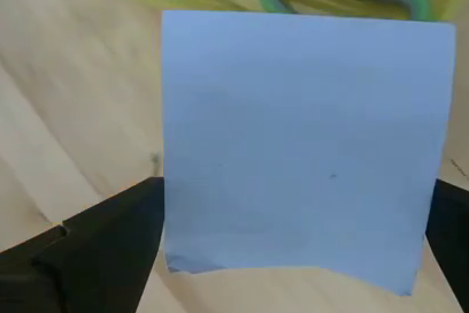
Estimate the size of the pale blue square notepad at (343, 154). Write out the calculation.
Actual span ≈ 7.2 cm
Opposite edges: (164, 144), (440, 160)
Span in pixels = √((440 − 164)² + (160 − 144)²) = 276 px
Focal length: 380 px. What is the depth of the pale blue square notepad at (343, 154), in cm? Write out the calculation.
Distance from the camera = focal length × actual span / span in pixels = 380 × 7.2 / 276 = 9.9 cm
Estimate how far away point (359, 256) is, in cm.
10.2
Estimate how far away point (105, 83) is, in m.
0.213
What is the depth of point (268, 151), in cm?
9.8
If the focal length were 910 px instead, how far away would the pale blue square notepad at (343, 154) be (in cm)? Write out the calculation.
Distance from the camera = focal length × actual span / span in pixels = 910 × 7.2 / 276 = 23.7 cm
